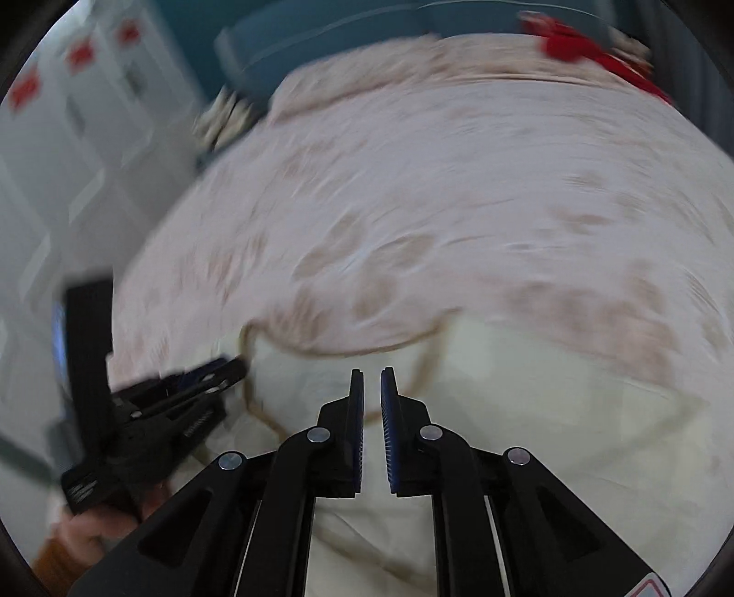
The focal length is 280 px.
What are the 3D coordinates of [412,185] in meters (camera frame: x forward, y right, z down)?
(0.319, 0.053, -0.150)

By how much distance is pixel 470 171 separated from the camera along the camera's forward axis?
0.995 feet

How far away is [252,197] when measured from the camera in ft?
1.536

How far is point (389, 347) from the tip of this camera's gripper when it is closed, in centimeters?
7.9

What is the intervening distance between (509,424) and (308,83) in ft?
3.604

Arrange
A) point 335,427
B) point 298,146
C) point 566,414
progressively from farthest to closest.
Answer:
point 298,146, point 566,414, point 335,427

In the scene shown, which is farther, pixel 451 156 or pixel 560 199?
pixel 451 156

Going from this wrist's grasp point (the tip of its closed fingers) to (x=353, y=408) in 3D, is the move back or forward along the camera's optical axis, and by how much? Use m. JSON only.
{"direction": "back", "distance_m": 0.037}

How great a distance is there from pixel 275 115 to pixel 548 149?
950 mm

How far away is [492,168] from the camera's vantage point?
11.70 inches

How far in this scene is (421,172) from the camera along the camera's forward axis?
0.331 meters

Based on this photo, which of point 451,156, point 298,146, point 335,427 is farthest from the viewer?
point 298,146

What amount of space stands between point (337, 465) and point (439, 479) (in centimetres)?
2.8

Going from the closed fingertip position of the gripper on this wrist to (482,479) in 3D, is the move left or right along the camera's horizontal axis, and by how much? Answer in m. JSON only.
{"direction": "right", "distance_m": 0.029}

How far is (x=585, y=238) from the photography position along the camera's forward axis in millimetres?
199

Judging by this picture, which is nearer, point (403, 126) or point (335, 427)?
point (335, 427)

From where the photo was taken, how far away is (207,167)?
129.2cm

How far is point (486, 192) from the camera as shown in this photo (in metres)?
0.273

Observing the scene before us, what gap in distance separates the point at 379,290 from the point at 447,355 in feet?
0.276

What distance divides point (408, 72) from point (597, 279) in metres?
0.899

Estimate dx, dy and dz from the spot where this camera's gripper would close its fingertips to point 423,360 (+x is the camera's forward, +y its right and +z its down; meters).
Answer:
(0.062, 0.036, -0.001)

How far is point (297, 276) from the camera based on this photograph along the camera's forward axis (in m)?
0.287

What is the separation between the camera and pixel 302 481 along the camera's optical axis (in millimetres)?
58

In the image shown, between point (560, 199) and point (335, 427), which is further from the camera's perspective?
point (560, 199)

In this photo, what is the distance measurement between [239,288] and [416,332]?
22.0 cm

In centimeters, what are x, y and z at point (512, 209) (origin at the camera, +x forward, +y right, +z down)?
(24.6, 14.4, -10.0)

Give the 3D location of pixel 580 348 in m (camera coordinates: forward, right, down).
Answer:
(0.154, 0.144, 0.027)
